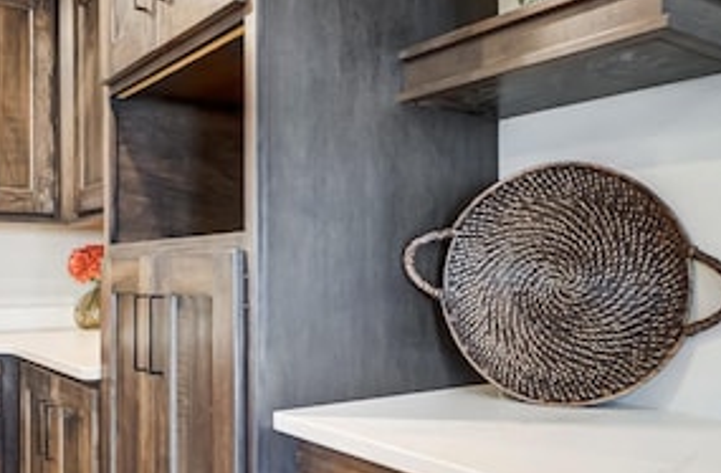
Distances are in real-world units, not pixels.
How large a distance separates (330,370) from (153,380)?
0.42 meters

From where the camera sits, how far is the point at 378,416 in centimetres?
114

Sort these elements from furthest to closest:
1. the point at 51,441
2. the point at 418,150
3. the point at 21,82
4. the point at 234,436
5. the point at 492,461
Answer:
the point at 21,82 > the point at 51,441 > the point at 418,150 > the point at 234,436 > the point at 492,461

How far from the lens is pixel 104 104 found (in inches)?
66.4

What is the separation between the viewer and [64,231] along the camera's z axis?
9.78ft

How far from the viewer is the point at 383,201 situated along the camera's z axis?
133cm

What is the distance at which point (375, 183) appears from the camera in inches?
52.2

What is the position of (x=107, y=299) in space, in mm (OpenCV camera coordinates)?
(-622, 157, 1619)

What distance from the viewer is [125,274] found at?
60.7 inches

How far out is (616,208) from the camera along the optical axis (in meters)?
1.28

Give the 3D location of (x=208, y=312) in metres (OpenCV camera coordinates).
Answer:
(-0.29, 0.14, 1.25)

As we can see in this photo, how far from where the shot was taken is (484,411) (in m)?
1.19

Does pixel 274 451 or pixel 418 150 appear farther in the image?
pixel 418 150

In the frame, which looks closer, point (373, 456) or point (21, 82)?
point (373, 456)

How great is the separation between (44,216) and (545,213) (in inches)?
80.5

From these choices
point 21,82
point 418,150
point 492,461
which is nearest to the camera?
point 492,461

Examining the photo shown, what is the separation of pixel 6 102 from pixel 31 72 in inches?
6.3

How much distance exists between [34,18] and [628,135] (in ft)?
7.49

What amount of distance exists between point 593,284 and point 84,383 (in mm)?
1241

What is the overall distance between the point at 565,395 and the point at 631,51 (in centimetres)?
58

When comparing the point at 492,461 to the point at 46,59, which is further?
the point at 46,59

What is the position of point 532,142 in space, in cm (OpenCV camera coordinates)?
(35, -19, 150)

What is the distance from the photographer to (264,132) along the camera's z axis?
1177 mm
